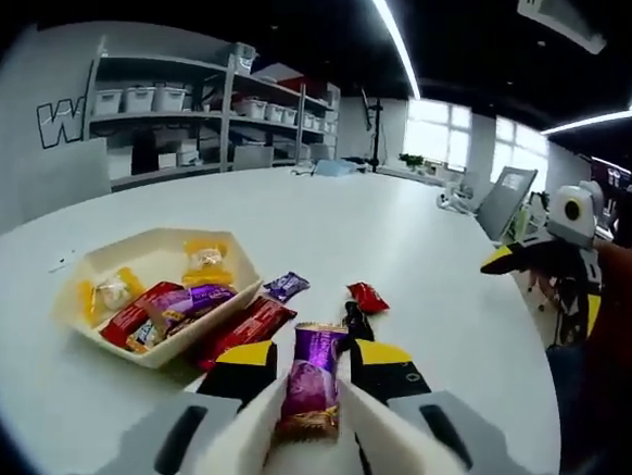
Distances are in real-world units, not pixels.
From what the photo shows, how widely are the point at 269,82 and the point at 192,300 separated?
3032 millimetres

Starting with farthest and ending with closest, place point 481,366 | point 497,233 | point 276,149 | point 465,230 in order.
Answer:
point 276,149
point 497,233
point 465,230
point 481,366

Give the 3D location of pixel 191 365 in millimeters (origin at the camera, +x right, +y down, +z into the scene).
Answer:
(-83, 86, 120)

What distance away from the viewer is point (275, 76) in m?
3.123

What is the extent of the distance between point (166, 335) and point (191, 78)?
2.862 meters

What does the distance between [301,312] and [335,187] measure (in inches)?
27.80

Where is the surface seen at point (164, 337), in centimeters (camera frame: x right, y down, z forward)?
(-9.9, 6.5, 11.6)

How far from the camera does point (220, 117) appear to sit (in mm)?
2032

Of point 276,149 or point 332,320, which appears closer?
point 332,320

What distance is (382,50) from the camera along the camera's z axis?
107.59 inches

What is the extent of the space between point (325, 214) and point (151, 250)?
34.2 centimetres

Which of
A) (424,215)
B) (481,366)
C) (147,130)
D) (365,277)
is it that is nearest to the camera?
(481,366)

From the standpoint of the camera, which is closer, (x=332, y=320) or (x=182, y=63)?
(x=332, y=320)

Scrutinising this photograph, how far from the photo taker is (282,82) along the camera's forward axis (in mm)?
3284

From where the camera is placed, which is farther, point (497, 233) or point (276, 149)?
point (276, 149)

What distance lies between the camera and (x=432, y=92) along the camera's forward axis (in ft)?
13.255

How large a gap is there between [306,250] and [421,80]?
5059 mm

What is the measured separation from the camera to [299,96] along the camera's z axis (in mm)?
2937

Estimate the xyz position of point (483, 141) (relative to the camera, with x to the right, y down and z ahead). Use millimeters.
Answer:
(3921, -2239, 3939)

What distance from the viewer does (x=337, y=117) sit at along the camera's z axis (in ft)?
14.012

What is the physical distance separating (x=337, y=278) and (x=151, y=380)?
0.205m

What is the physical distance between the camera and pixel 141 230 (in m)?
0.322

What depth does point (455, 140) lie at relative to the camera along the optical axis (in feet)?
14.109
